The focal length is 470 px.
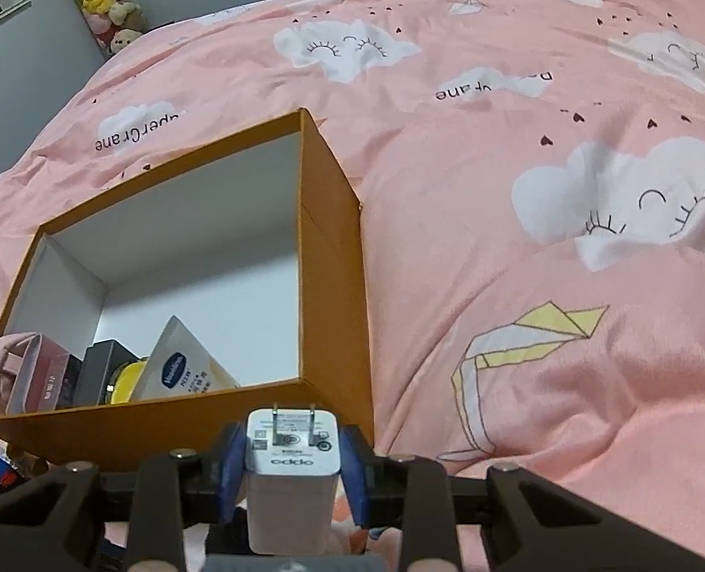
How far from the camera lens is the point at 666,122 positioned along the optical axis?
33.3 cm

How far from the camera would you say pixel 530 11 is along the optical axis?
76.6cm

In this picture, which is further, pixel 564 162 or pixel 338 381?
pixel 564 162

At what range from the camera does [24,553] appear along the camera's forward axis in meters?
0.051

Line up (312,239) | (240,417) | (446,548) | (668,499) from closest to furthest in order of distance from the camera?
(446,548)
(668,499)
(240,417)
(312,239)

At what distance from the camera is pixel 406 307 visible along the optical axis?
323 mm

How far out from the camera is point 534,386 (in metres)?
0.201

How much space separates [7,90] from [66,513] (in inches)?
86.32

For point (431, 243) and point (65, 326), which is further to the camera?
point (65, 326)

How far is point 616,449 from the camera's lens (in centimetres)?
17.5

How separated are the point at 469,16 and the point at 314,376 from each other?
0.844 meters

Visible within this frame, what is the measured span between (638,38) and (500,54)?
0.261 m

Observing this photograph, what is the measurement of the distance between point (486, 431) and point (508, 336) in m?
0.055

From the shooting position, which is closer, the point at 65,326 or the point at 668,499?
the point at 668,499

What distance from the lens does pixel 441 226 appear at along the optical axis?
1.138 feet

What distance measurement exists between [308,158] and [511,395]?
0.207 meters

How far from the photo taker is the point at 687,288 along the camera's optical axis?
213 mm

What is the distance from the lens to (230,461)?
4.15 inches

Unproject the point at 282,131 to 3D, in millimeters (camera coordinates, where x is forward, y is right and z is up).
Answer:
(356, -52, 122)

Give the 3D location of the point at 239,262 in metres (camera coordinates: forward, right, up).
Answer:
(0.435, -0.105, 0.022)

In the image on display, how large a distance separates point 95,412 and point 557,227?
0.330 m

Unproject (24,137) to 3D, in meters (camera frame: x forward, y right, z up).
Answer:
(1.594, -1.353, 0.675)

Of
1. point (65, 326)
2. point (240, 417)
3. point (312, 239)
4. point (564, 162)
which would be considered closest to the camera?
point (240, 417)
